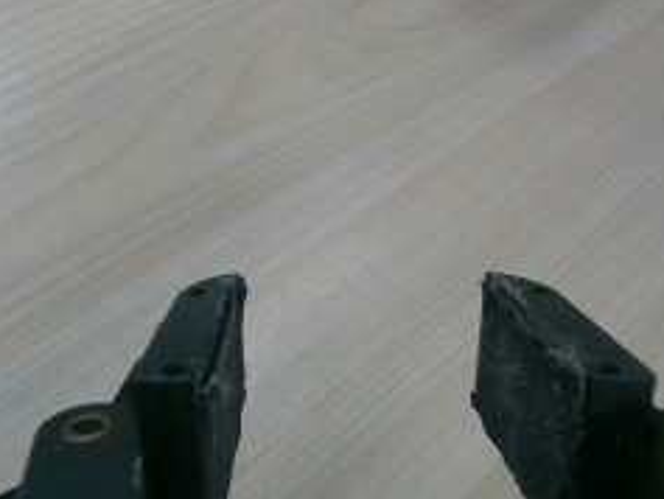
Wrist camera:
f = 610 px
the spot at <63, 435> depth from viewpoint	7 cm
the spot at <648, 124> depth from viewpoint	25 cm
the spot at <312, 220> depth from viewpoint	19 cm
